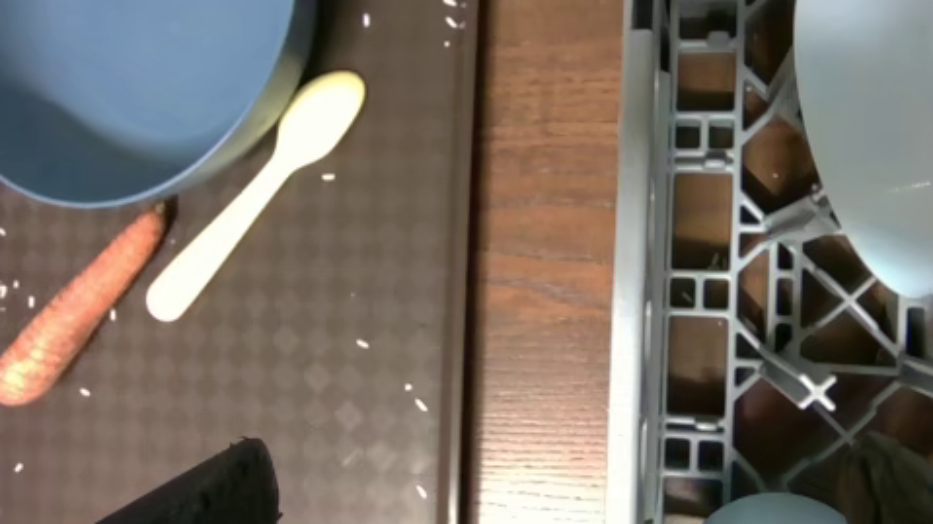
Work out how far the dark brown serving tray at (308, 361) is from the camera's viewpoint.
(a) 12 inches (b) 4 inches (c) 7 inches
Answer: a
does the gripper's pointing line pass within 2 inches of the spoon at (326, 106)
(a) No (b) Yes
Answer: a
Shift the hand to face the large blue bowl at (121, 20): how much over and up or down?
(a) left: 9 inches / down: 2 inches (b) right: 9 inches / up: 2 inches (c) left: 9 inches / up: 2 inches (d) right: 9 inches / down: 2 inches
Answer: c
sideways move needed to align with the dark brown serving tray at (308, 361)?
(a) left: 5 inches (b) right: 5 inches
Answer: a
distance from camera to the spoon at (326, 106)?
(a) 3 inches (b) 6 inches (c) 12 inches
Answer: c
how much further forward from the jaw tips to the large blue bowl at (121, 20)
(a) 11 inches (b) 7 inches
Answer: a
